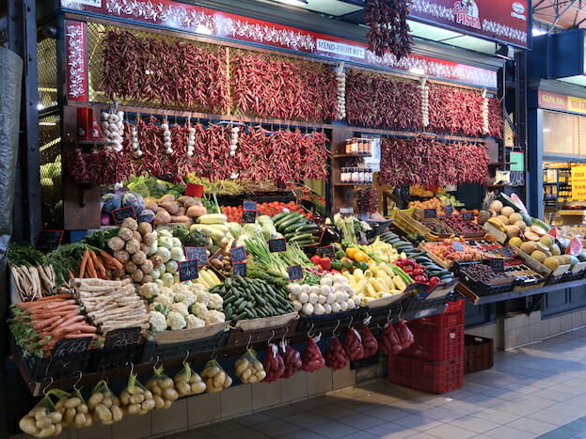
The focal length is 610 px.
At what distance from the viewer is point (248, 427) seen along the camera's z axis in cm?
590

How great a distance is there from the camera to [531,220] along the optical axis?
9121 millimetres

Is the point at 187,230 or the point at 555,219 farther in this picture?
the point at 555,219

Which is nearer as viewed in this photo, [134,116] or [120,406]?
[120,406]

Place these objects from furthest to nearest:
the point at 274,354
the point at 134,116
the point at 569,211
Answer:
the point at 569,211 > the point at 134,116 > the point at 274,354

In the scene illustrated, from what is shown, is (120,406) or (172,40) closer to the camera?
(120,406)

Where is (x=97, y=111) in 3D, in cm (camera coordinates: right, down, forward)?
(-177, -98, 551)

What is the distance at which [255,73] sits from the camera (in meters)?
6.76

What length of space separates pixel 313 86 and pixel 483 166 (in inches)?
141

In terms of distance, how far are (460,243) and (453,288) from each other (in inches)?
68.6

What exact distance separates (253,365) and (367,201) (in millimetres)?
3689

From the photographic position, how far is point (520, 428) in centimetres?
580

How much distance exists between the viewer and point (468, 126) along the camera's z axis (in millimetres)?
9302

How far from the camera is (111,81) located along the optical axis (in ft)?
18.5

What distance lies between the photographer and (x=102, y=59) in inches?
221

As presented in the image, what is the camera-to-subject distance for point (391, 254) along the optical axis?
696 cm

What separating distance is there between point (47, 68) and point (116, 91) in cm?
68

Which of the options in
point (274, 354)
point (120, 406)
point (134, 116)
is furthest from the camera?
point (134, 116)

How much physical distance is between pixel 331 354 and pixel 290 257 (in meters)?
1.08

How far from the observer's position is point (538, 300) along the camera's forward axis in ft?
30.7

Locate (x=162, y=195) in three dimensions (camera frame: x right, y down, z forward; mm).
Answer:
(-1448, -271, 6755)

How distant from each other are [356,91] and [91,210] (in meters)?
3.79

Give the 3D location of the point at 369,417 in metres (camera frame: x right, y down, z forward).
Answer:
(0.77, 2.00, 6.17)
